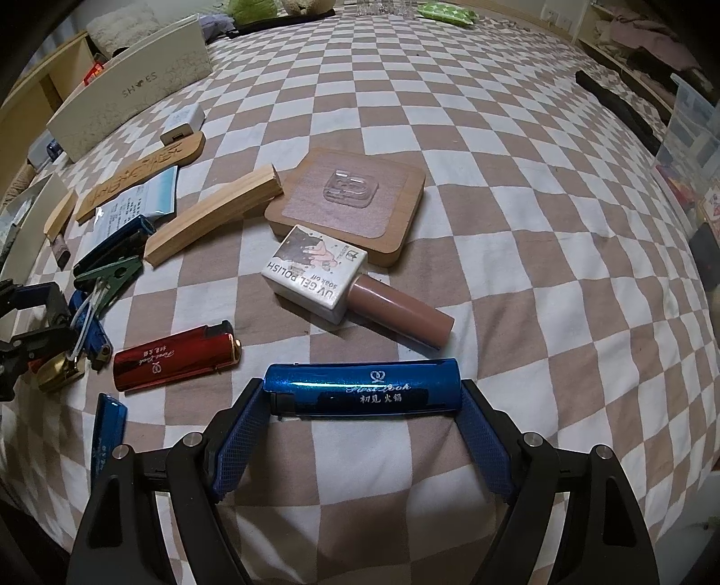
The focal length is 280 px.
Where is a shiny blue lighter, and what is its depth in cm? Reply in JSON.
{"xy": [423, 386], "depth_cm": 10.2}
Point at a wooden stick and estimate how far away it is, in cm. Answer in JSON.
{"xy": [258, 186], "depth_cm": 12.8}
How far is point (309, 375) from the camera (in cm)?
10.5
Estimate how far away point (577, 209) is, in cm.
15.5
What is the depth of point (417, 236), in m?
0.14
